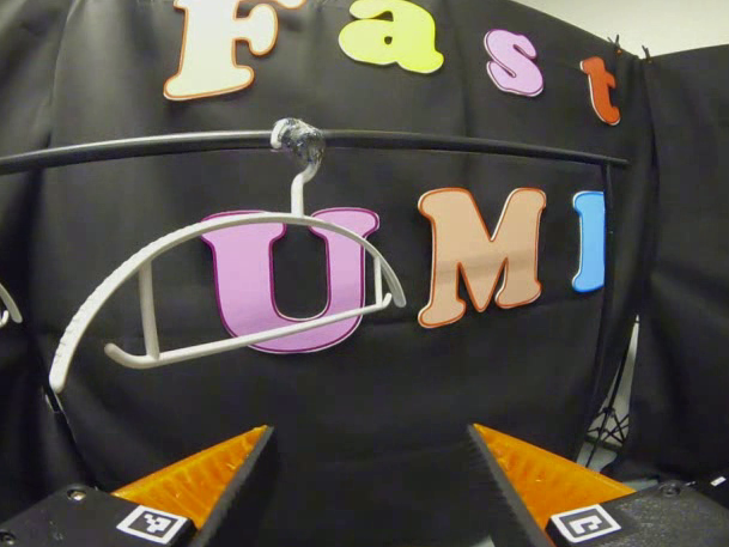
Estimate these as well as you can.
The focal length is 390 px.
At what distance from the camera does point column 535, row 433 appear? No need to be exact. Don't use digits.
sixty-six centimetres
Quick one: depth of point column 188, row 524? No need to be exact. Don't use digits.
seven centimetres
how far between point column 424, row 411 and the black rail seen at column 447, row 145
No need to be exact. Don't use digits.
forty-nine centimetres
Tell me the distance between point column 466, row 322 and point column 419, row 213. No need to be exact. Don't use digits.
twenty-two centimetres
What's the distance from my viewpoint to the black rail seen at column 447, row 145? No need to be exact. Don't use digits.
twenty-nine centimetres
